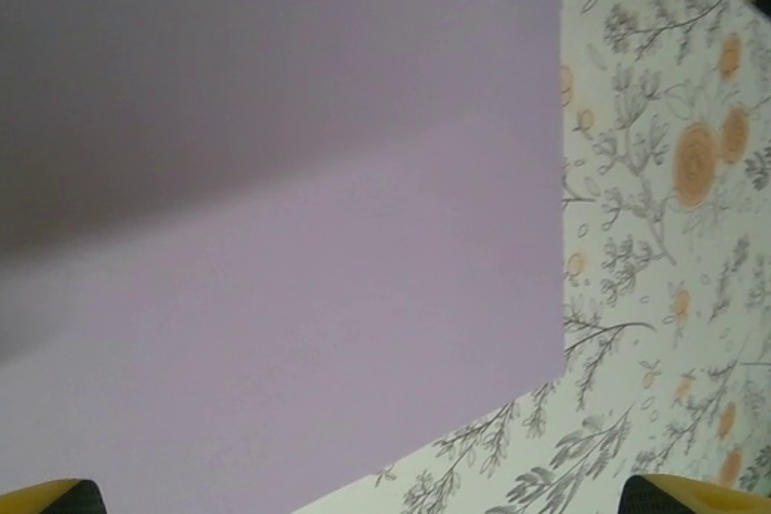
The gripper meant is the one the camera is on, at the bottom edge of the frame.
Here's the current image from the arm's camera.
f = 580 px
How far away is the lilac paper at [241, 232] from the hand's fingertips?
3.0 inches.
